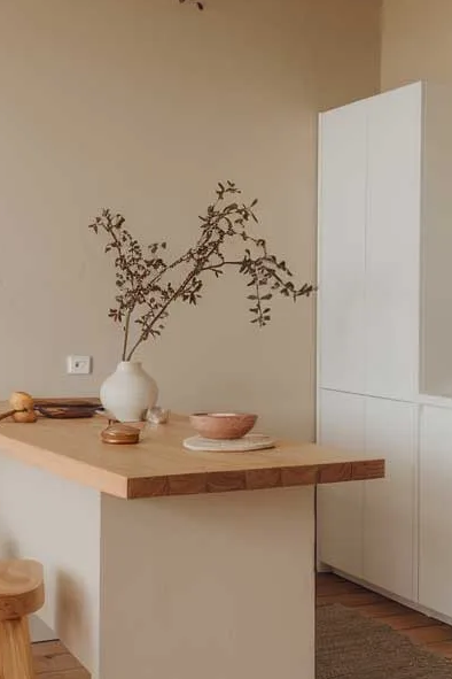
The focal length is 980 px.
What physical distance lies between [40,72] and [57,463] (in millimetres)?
2271

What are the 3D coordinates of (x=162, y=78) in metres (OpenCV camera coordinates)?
(-0.28, -1.15, 4.29)

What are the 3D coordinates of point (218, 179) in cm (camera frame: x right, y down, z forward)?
(-4, -72, 441)

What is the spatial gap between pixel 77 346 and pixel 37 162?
0.79 m

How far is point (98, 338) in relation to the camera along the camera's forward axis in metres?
4.16

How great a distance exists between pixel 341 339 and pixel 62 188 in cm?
139

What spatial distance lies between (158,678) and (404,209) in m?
2.24

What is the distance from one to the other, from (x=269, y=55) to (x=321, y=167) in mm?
572

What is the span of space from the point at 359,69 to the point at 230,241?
115 centimetres

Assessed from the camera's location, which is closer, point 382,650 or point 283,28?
point 382,650

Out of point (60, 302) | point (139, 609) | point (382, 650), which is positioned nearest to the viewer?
point (139, 609)

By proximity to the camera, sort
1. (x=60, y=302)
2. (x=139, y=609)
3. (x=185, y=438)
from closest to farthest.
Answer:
(x=139, y=609), (x=185, y=438), (x=60, y=302)

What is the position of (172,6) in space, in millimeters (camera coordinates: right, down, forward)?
(-239, -1485, 4323)

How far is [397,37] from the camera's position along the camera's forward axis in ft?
15.7

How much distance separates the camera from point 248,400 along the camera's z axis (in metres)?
4.47

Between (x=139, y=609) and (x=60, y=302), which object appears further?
(x=60, y=302)

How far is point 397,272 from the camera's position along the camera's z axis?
395 cm

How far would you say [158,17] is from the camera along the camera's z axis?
4286 millimetres

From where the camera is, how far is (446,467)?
3.68m

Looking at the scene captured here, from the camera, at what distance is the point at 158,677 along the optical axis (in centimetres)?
227

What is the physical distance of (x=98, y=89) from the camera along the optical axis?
4.15 meters

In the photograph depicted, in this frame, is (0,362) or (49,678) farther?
(0,362)

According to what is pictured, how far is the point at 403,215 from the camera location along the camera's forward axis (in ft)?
12.8
